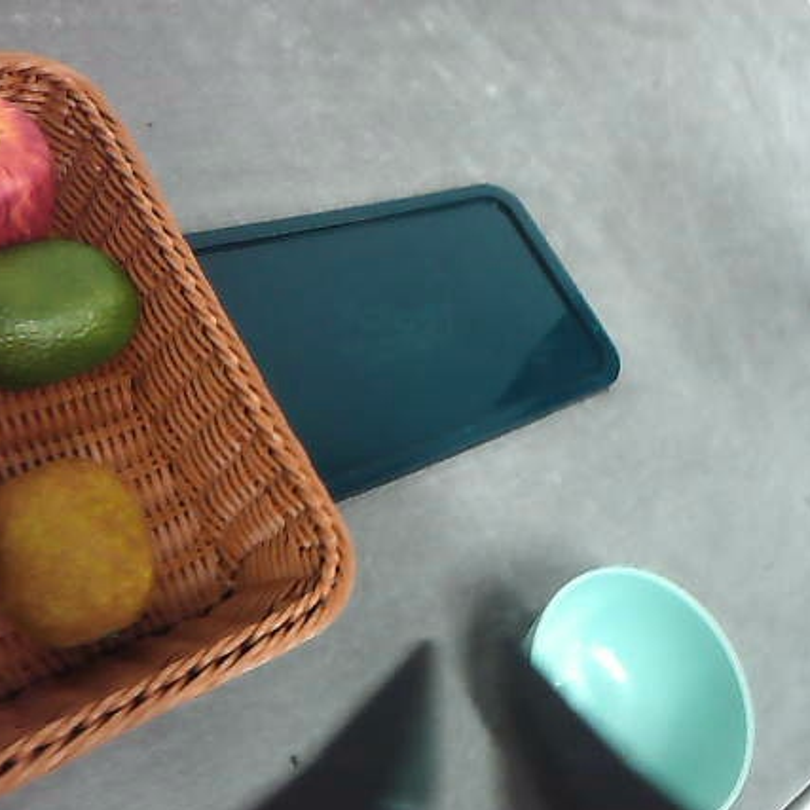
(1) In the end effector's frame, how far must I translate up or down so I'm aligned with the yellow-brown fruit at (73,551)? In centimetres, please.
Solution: 7.0 centimetres down
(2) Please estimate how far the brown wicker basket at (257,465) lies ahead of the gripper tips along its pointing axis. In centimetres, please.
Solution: approximately 23.4 centimetres
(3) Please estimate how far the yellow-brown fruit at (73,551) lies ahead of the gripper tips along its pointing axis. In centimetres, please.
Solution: approximately 17.5 centimetres
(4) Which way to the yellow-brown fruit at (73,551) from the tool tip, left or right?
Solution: left
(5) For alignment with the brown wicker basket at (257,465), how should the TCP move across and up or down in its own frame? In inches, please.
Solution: 3.6 inches left / 2.3 inches down
